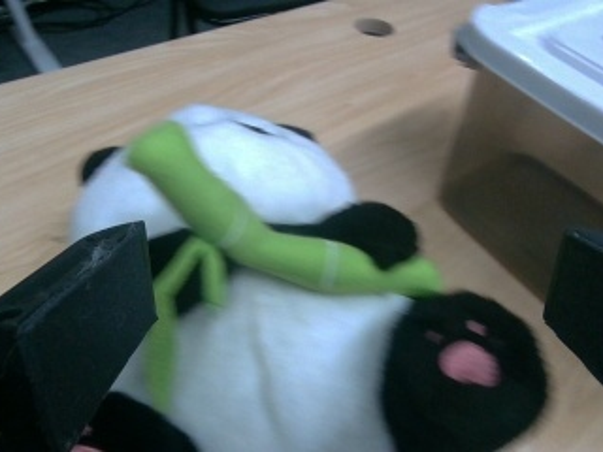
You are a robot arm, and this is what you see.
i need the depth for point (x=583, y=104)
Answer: Around 18.2 cm.
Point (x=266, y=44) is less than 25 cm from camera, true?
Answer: Nope.
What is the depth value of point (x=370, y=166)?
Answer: Roughly 33.7 cm from the viewpoint.
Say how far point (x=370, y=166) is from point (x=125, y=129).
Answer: 20.7 cm or so.
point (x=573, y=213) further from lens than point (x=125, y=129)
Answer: Nope.
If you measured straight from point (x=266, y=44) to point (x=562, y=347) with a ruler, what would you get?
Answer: 39.9 cm
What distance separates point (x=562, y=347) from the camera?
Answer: Approximately 24.3 cm.
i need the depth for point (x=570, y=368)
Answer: It's 23.6 cm away.
